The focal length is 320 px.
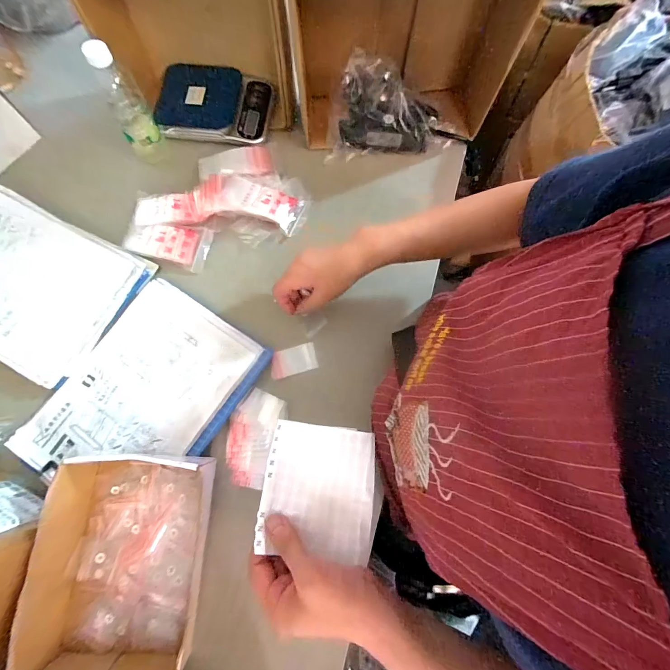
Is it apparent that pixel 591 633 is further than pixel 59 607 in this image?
No

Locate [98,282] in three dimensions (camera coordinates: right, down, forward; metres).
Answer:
(-0.364, -0.080, 0.490)

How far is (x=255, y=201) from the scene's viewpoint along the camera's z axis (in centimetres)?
52.3

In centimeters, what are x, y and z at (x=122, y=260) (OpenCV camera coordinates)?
(-33.5, -11.8, 50.1)

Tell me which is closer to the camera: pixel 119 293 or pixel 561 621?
pixel 561 621

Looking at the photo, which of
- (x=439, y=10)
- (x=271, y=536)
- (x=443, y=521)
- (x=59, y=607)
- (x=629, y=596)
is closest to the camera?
(x=629, y=596)

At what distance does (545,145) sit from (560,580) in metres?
0.622

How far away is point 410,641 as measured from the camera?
10.15 inches

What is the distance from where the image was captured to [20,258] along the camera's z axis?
0.491 metres

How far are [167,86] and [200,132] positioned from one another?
0.094 metres

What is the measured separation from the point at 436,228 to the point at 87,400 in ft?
1.737

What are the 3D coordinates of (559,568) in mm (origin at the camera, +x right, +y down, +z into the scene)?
(114, 119, 162)

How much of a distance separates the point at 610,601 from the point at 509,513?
0.172 feet

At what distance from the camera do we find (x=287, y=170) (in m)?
0.564

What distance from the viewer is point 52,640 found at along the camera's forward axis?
1.118ft

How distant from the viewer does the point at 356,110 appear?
50.7 cm

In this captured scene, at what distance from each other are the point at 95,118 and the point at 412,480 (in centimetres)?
81.1

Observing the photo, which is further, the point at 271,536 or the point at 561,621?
the point at 271,536

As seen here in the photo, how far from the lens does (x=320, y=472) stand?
326 mm

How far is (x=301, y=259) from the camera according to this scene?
408 millimetres

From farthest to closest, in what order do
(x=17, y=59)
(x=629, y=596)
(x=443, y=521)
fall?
1. (x=17, y=59)
2. (x=443, y=521)
3. (x=629, y=596)

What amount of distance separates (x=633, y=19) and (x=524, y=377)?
0.736 m

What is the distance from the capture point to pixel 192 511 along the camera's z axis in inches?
15.53
